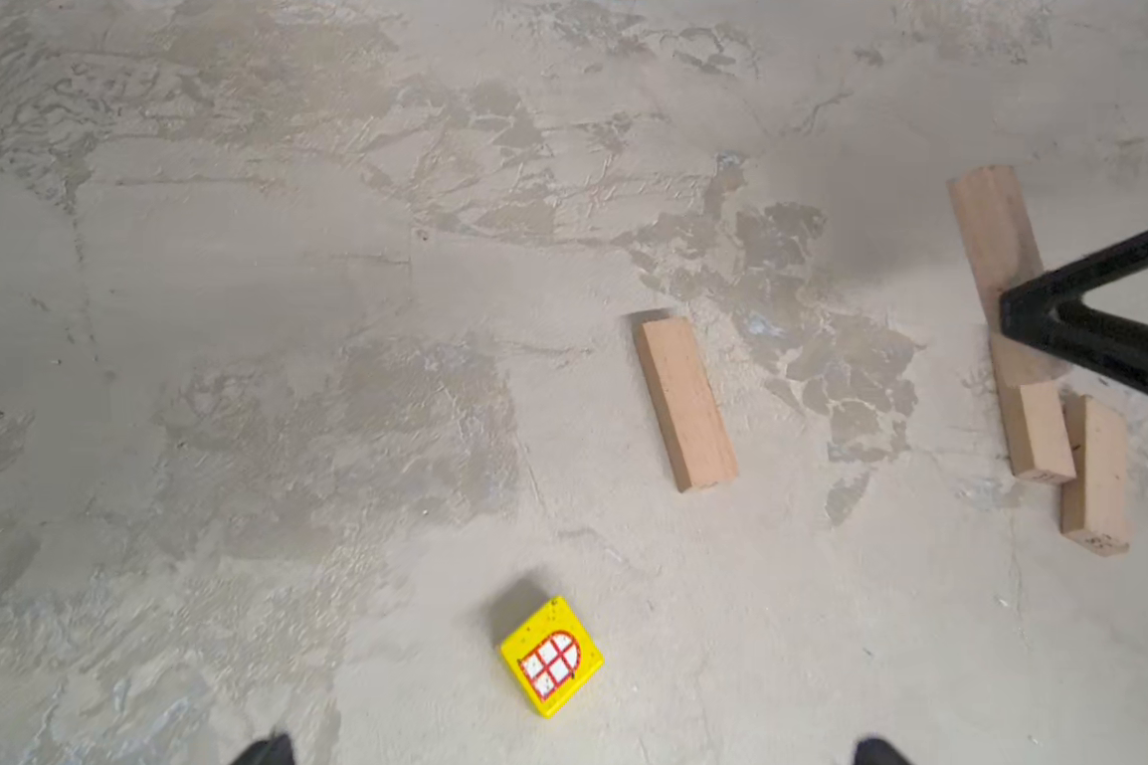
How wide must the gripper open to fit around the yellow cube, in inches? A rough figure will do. 1 in
